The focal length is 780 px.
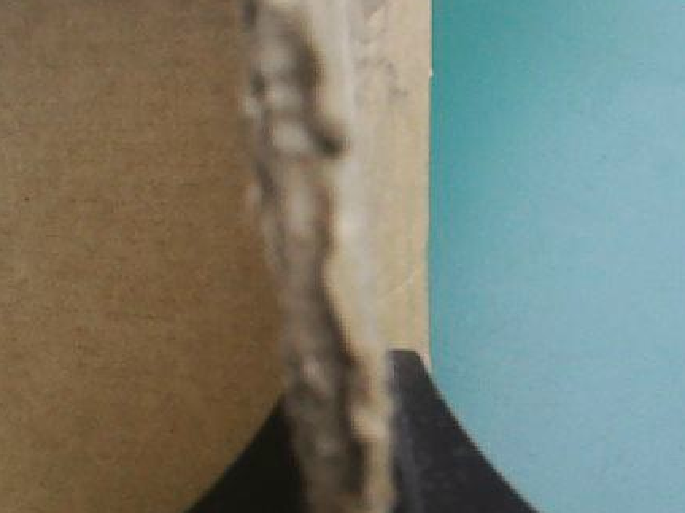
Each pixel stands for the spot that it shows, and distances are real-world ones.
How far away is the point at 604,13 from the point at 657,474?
0.242 meters

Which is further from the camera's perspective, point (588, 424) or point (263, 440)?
point (588, 424)

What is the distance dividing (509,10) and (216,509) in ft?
1.324

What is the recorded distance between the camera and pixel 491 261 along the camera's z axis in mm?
377

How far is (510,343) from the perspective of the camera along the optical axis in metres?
0.361

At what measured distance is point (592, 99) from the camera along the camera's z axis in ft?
1.330

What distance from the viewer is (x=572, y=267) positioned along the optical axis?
0.372m

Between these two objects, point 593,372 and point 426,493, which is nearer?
point 426,493

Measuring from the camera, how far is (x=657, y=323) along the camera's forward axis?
358mm

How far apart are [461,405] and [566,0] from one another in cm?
23.5

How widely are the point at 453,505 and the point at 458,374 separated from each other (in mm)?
283

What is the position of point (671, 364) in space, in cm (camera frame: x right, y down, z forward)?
(14.5, 4.7, 35.1)

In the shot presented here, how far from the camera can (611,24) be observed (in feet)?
1.387

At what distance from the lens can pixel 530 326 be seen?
363 mm

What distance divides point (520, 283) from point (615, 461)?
8.6 cm

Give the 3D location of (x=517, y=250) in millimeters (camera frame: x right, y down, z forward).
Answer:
(84, -3, 378)

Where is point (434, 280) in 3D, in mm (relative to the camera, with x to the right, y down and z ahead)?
(44, 11, 376)

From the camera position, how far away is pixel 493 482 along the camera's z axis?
85mm

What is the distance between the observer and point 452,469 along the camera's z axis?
8.7cm

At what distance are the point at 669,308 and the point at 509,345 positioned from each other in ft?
0.245
